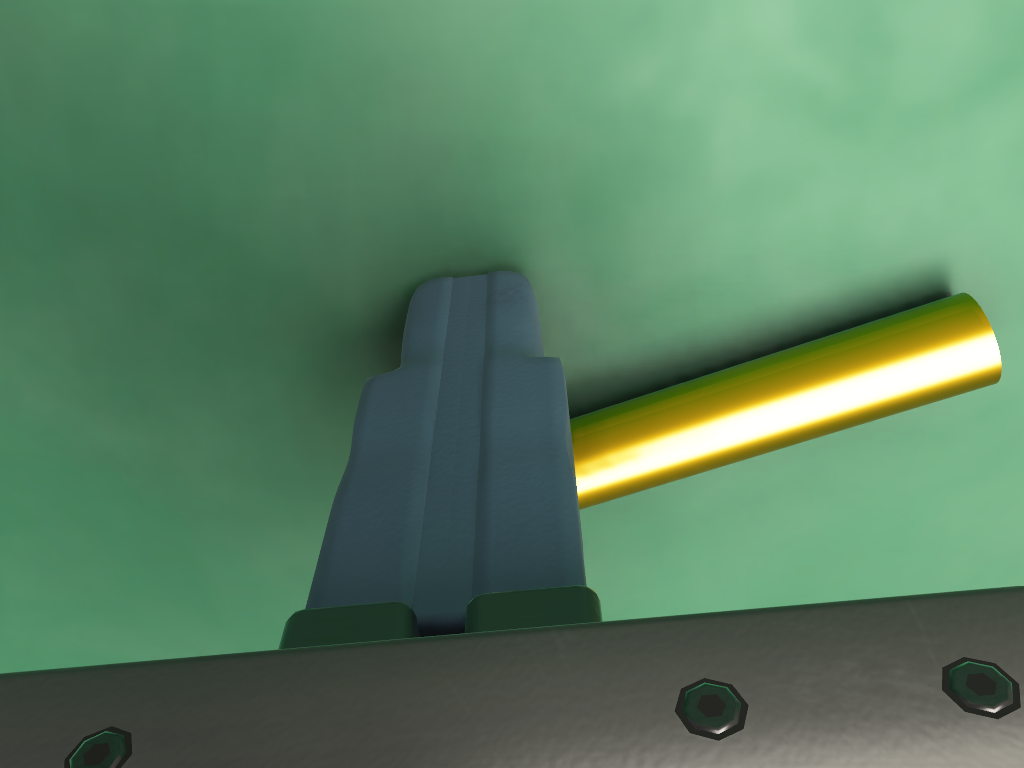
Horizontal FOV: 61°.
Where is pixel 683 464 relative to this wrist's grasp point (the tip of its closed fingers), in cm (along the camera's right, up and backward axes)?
(3.4, -2.0, 0.5)

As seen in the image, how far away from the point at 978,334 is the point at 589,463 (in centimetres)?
6.5

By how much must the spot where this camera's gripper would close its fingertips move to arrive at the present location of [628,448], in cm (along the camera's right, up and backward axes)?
(2.5, -1.8, 0.5)

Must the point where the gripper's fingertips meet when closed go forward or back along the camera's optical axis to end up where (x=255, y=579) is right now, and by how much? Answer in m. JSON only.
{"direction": "forward", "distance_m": 0.033}

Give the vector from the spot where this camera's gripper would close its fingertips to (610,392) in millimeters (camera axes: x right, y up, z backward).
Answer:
(23, -8, -8)

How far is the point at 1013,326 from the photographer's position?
0.154 meters

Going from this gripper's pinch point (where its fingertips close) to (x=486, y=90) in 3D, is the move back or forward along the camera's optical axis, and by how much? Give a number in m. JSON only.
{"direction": "back", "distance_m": 0.022}

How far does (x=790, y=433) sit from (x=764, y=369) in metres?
0.011

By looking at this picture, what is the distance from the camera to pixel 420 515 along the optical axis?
94 millimetres

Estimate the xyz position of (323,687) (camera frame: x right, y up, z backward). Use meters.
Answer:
(-0.014, -0.023, -0.065)

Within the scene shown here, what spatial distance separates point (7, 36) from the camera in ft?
0.418

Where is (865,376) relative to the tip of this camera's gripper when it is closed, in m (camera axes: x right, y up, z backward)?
(0.062, -0.005, 0.012)

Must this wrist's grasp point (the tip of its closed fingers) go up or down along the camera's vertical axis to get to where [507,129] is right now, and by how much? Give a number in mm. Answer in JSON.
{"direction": "up", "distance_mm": 32}

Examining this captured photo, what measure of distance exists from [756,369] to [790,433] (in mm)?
12

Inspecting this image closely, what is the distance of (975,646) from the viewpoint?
6.1cm

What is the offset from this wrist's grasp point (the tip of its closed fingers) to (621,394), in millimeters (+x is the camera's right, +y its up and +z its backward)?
(25, -9, -8)

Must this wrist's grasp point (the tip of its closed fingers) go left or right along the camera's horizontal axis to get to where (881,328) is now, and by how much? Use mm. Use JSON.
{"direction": "right", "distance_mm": 66}

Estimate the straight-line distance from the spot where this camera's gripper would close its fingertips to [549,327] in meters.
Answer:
0.012

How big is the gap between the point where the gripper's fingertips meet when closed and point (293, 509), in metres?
0.055

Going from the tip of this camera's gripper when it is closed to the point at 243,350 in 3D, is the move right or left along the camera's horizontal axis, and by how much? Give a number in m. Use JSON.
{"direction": "left", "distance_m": 0.043}
